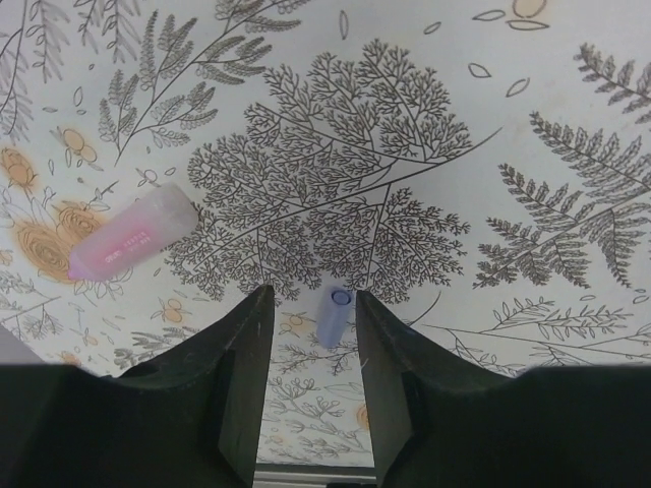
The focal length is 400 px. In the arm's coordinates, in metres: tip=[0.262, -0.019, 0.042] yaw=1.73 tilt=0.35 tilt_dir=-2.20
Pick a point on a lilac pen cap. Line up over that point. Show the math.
Lilac pen cap: pixel (336, 305)
Where the gripper would land: (330, 253)
Offset right in the image: about 0.004 m
Offset up in the image: about -0.026 m
Image right, in the arm's axes = (cos(yaw), sin(yaw)) = (cos(1.73), sin(1.73)) = (-0.159, 0.987)
Image up, in the arm's axes = (-sin(yaw), cos(yaw)) = (-0.987, -0.159)
Move = offset right * image right + offset up * image up = 0.004 * (-0.159, 0.987) + (-0.026) * (-0.987, -0.159) = (0.025, 0.008) m
Target = tip + move = (0.262, -0.019) + (0.025, 0.008) = (0.287, -0.011) m
Length of the move = sqrt(0.025^2 + 0.008^2) = 0.026 m
Lined up before moving (within 0.02 m)? 0.026 >= 0.02, so no
